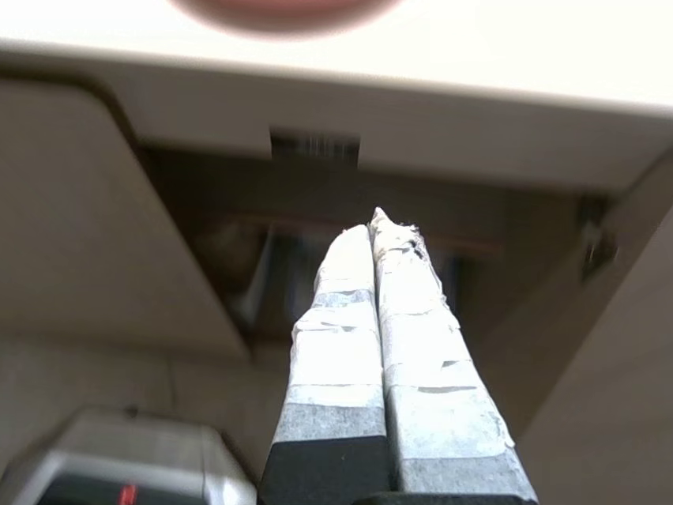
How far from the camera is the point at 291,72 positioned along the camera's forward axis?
0.298 metres

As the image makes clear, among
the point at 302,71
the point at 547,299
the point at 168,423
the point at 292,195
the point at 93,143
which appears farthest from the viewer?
the point at 168,423

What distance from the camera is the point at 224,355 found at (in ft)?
3.648

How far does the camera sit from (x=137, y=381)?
1144 mm

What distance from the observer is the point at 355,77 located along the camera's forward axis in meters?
0.297

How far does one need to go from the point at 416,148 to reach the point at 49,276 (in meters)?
0.595

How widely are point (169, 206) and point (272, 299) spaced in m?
0.572

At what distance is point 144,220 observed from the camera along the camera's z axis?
502 millimetres

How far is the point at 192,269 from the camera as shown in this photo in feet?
2.018

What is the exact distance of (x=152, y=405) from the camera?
1.128 meters

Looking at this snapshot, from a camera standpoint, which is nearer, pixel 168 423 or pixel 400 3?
pixel 400 3

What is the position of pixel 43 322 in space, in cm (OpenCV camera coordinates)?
(-58.9, 14.1, 100.0)

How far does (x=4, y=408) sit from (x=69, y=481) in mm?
407

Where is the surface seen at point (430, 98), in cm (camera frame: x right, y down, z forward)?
(5.6, -9.1, 30.4)

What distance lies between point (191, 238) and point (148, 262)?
0.083 m

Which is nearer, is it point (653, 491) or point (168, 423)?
point (653, 491)

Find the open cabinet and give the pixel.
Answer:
(328, 239)

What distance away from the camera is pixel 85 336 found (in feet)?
3.515
